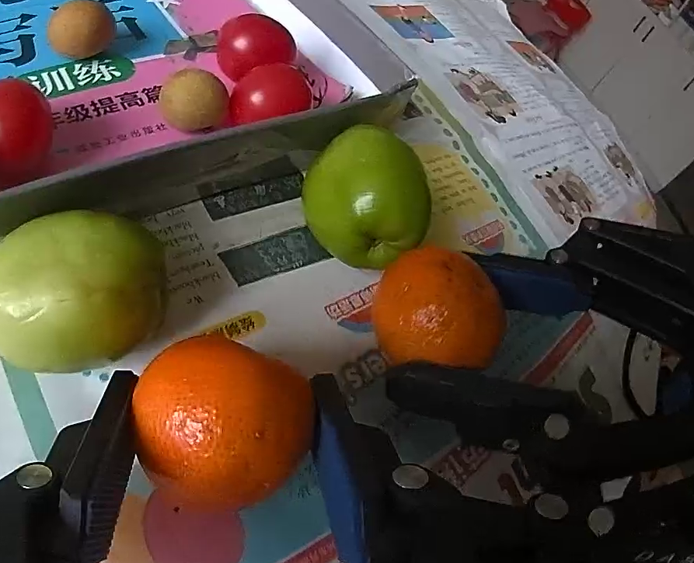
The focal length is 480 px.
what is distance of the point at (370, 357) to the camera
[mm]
Estimated at 160 millimeters.
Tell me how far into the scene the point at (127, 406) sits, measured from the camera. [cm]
Approximately 9.5 centimeters.
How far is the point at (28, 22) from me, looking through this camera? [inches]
About 6.0 inches from the camera.
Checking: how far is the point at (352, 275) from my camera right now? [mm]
About 173 millimeters from the camera.
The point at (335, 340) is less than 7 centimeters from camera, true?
no
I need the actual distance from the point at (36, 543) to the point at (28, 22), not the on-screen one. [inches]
Close to 8.1 inches.
